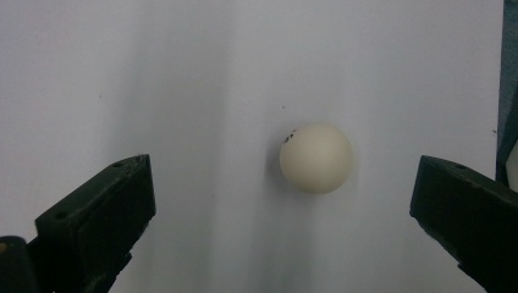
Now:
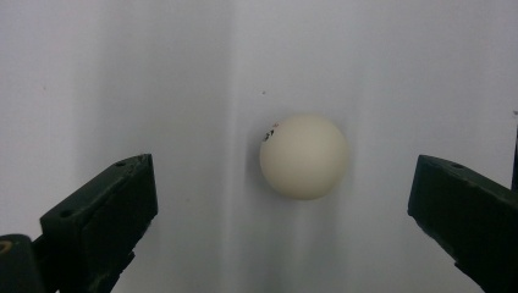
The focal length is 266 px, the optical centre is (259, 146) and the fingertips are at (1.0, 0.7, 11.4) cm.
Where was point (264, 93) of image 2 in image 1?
[283, 108]
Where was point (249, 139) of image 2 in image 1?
[270, 144]
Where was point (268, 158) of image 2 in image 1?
[286, 156]
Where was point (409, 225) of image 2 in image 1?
[411, 225]
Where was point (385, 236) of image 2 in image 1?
[386, 236]
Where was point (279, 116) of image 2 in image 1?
[296, 125]
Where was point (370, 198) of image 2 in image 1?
[373, 200]
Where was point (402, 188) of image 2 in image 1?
[401, 192]
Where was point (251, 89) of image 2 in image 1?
[271, 104]
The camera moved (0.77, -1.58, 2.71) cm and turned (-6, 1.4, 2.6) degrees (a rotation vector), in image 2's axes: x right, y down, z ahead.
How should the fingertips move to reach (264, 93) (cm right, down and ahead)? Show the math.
Match in image 1: (283, 108)
Lens distortion: small
Without the rotation = (283, 108) rotated by (6, -1.4, -2.6) degrees = (274, 78)
Disparity in y = 78 − 93 = -15 px
Pixels from centre = 78 − 146 = -68 px
Depth = (focal length × move down − pixels from centre × move ahead) ÷ disparity = (266 × (-1.58) − (-68) × 2.71) ÷ (-15) = (-420.28 − (-184.28)) ÷ (-15) = -236 ÷ (-15) = 15.7 cm
Right of the camera = (x − centre x) × depth ÷ focal length = (264 − 259) × 15.7 ÷ 266 = 0.3 cm
Down from the camera = (y − centre y) × depth ÷ focal length = (93 − 146) × 15.7 ÷ 266 = -3.1 cm
From the fingertips = (right, down, depth) − fingertips = (0.3, -3.1, 15.7) − (1.0, 0.7, 11.4) = (-0.7, -3.8, 4.3) cm
Between the fingers? no
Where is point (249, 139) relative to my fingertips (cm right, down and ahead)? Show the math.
Match in image 1: (270, 144)
Lens distortion: small
Without the rotation = (270, 144) rotated by (6, -1.4, -2.6) degrees = (263, 116)
Disparity in y = 116 − 139 = -23 px
Pixels from centre = 116 − 146 = -30 px
Depth = (focal length × move down − pixels from centre × move ahead) ÷ disparity = (266 × (-1.58) − (-30) × 2.71) ÷ (-23) = (-420.28 − (-81.3)) ÷ (-23) = -338.98 ÷ (-23) = 14.7 cm
Right of the camera = (x − centre x) × depth ÷ focal length = (249 − 259) × 14.7 ÷ 266 = -0.6 cm
Down from the camera = (y − centre y) × depth ÷ focal length = (139 − 146) × 14.7 ÷ 266 = -0.4 cm
From the fingertips = (right, down, depth) − fingertips = (-0.6, -0.4, 14.7) − (1.0, 0.7, 11.4) = (-1.6, -1.1, 3.3) cm
Between the fingers? no
